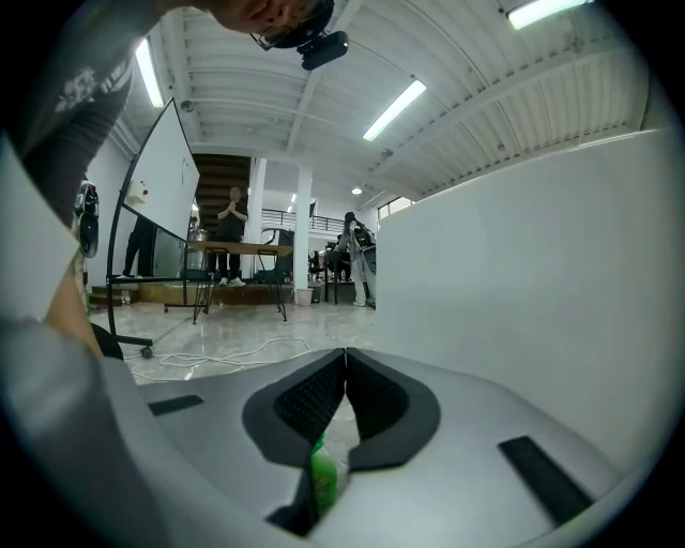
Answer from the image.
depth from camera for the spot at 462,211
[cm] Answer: 16.2 centimeters
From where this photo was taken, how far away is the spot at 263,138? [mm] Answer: 2298 millimeters
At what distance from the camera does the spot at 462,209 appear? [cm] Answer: 16.1 centimeters
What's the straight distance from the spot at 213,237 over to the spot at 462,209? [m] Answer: 4.221 meters
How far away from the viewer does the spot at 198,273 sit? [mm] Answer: 2616 millimeters
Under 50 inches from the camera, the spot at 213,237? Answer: no
